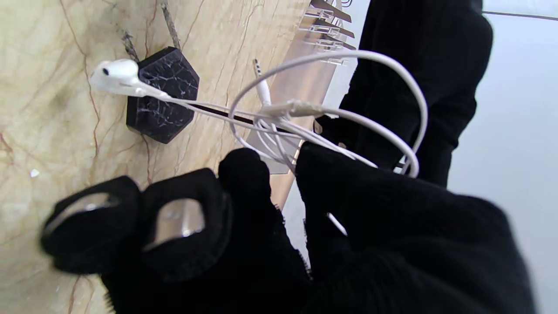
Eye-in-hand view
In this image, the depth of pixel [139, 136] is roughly 0.24 meters.
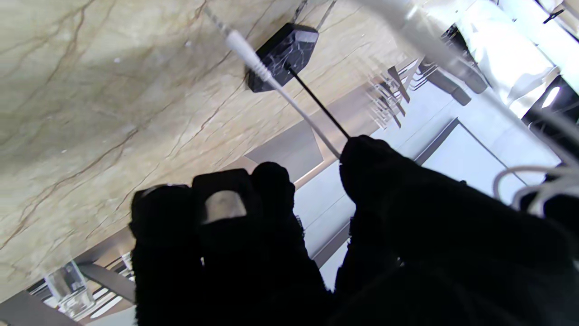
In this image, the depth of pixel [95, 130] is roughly 0.20 meters.
